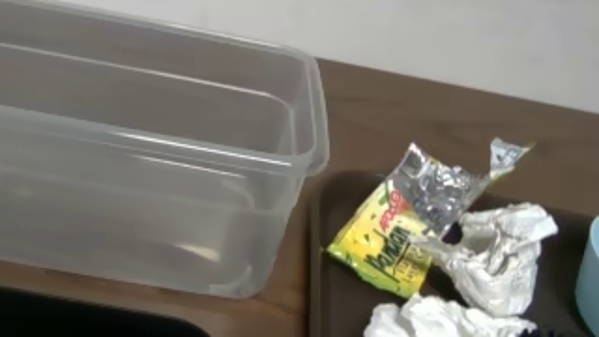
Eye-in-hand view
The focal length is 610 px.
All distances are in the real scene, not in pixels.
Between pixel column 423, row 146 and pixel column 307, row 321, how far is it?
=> 234 mm.
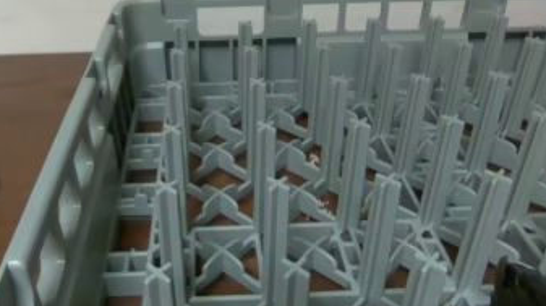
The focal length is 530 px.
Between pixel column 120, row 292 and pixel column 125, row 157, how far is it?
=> 119 mm.
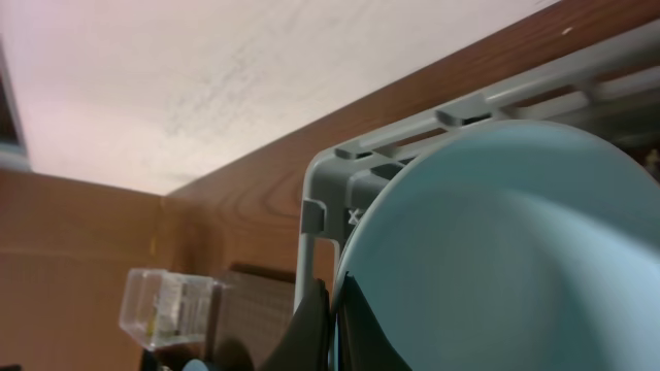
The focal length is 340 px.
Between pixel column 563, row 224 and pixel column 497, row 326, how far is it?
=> 48 mm.
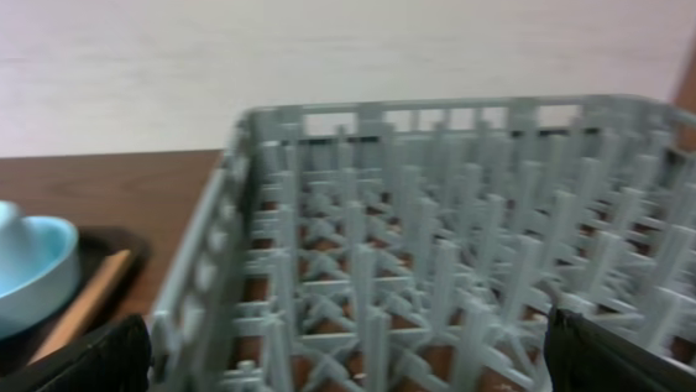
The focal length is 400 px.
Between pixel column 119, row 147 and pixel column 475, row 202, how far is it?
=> 515 mm.
